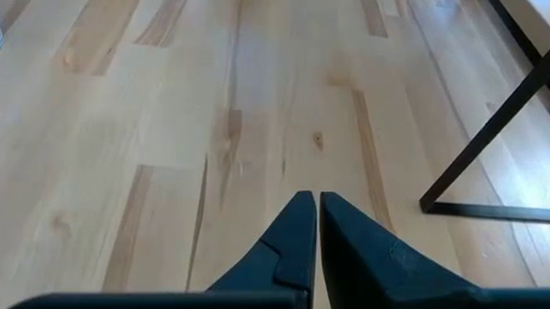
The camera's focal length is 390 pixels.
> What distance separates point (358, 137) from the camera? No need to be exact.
Around 32 centimeters
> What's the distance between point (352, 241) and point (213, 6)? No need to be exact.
Around 37 centimeters
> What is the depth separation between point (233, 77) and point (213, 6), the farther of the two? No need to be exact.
Around 6 centimeters
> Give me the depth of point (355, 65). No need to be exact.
Around 38 centimeters
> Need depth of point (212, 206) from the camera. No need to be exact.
Around 25 centimeters
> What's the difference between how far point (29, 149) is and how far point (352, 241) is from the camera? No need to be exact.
Around 18 centimeters
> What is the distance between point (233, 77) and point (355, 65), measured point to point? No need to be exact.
Around 12 centimeters
